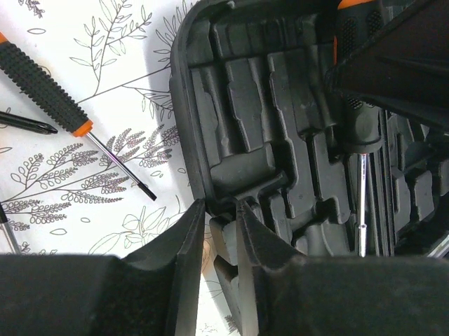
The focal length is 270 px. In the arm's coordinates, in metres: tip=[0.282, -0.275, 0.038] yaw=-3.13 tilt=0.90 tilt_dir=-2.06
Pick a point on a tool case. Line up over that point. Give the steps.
Tool case: at (261, 126)
Where the gripper would land: (219, 205)
Gap right in the picture ~ 0.034 m
Gap up in the picture ~ 0.044 m
Picture right, in the arm's axes = (cos(yaw), sin(yaw)) = (cos(-3.13), sin(-3.13)) = (-1.000, -0.012)
Picture up, in the arm's axes = (-sin(yaw), cos(yaw)) = (0.012, -1.000)
Move = gap right * picture right + gap up * picture up = 0.034 * (-1.000, -0.012) + 0.044 * (0.012, -1.000) = (-0.033, -0.044) m
Goal = tip + move = (0.282, -0.275) + (-0.033, -0.044) = (0.249, -0.319) m
Distance to move = sqrt((-0.033)**2 + (-0.044)**2) = 0.055 m
Already lined up (within 0.02 m)? 0.055 >= 0.02, so no
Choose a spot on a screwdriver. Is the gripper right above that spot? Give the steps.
Screwdriver: at (39, 87)
Where the gripper would land: (219, 205)
Gap right in the picture ~ -0.079 m
Gap up in the picture ~ 0.058 m
Picture right, in the arm's axes = (cos(yaw), sin(yaw)) = (cos(-3.13), sin(-3.13)) = (-1.000, -0.012)
Picture up, in the arm's axes = (-sin(yaw), cos(yaw)) = (0.012, -1.000)
Move = gap right * picture right + gap up * picture up = -0.079 * (-1.000, -0.012) + 0.058 * (0.012, -1.000) = (0.080, -0.057) m
Goal = tip + move = (0.282, -0.275) + (0.080, -0.057) = (0.362, -0.332) m
Distance to move = sqrt(0.080**2 + (-0.057)**2) = 0.098 m
Lined up (within 0.02 m)? 0.098 >= 0.02, so no
